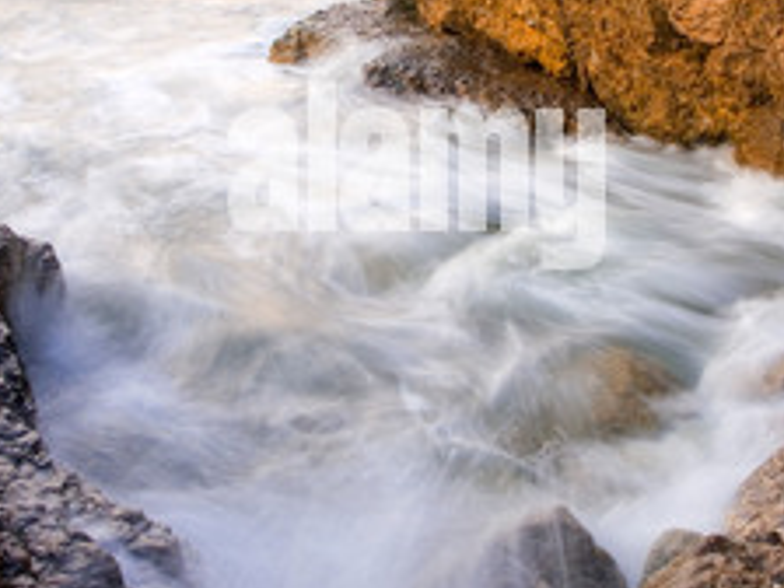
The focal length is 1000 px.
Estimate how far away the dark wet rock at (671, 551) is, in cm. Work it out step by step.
Opposite edges: (642, 569), (703, 535)
Actual size ~ 30.2 cm
Size in pixels = sqrt((703 - 642)**2 + (569 - 535)**2) = 70 px
Distance = focal length * actual size / size in pixels = 1000 * 30.2 / 70 = 431.4 cm
